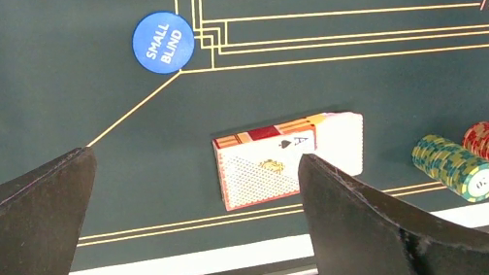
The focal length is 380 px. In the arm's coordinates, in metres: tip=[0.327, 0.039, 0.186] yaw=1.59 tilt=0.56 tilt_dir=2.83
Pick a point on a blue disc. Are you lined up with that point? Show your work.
Blue disc: pixel (163, 39)
Going straight down, the gripper lands at: (162, 64)
Offset right in the image ~ 0.001 m
Offset up in the image ~ 0.019 m
Image right, in the arm's axes = (cos(yaw), sin(yaw)) = (cos(1.59), sin(1.59)) = (-0.019, 1.000)
Image up, in the arm's axes = (-sin(yaw), cos(yaw)) = (-1.000, -0.019)
Move = offset right * image right + offset up * image up = 0.001 * (-0.019, 1.000) + 0.019 * (-1.000, -0.019) = (-0.019, 0.001) m
Target = tip + move = (0.327, 0.039) + (-0.019, 0.001) = (0.308, 0.040) m
Distance to move = sqrt((-0.019)**2 + 0.001**2) = 0.019 m
Lined up (within 0.02 m)? 0.019 < 0.02, so yes
